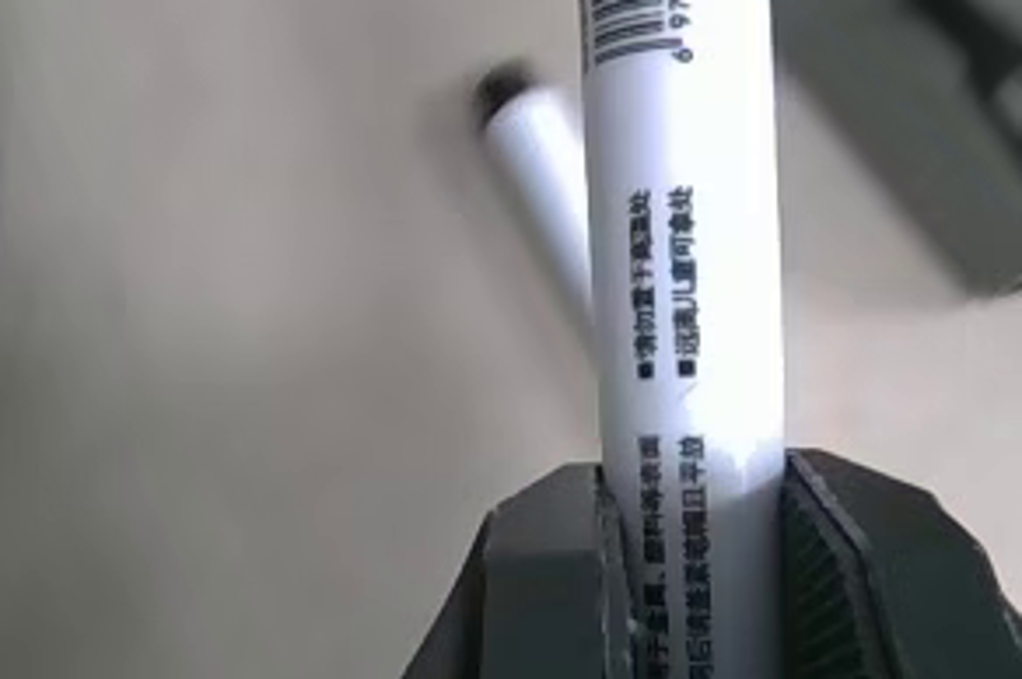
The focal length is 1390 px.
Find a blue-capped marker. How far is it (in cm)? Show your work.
Location: (680, 68)
Edges: (599, 384), (781, 377)
Span in pixels = √((781 − 599)² + (384 − 377)²) = 182 px
True span ≈ 1.3 cm
Distance = focal length × true span ÷ span in pixels = 1390 × 1.3 ÷ 182 = 9.9 cm
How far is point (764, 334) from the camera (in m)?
0.098
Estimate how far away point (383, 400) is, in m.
0.156
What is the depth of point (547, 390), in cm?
15.9
